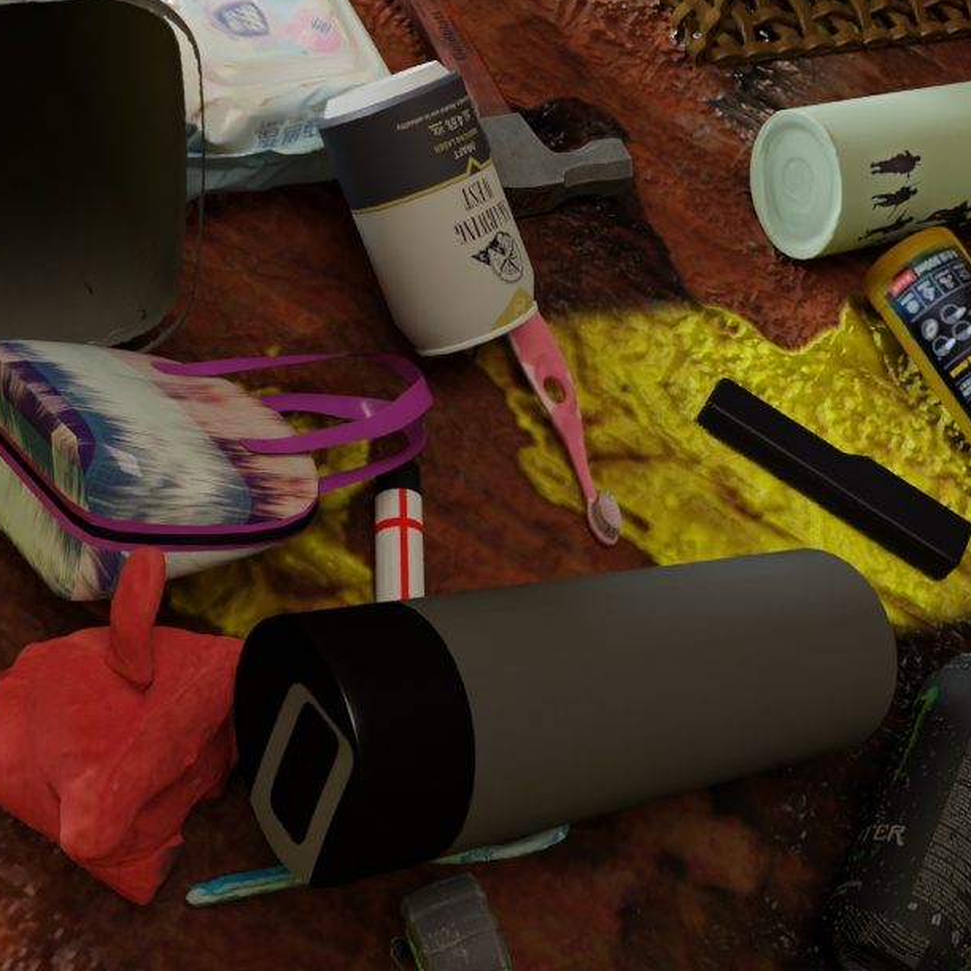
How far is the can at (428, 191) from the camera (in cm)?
62.8
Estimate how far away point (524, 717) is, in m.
0.470
